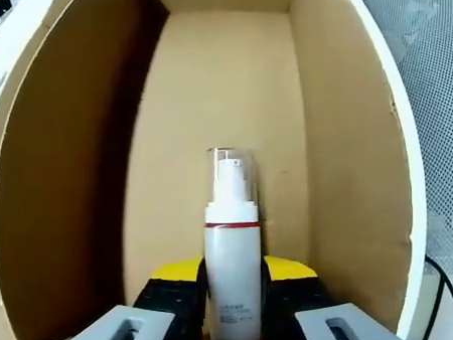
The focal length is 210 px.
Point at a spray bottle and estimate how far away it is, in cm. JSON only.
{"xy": [233, 229], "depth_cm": 10.2}
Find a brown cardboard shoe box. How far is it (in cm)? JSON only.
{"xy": [174, 48], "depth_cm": 16.1}
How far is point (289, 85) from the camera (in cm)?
15.3
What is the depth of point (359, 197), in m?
0.072
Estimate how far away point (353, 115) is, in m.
0.078
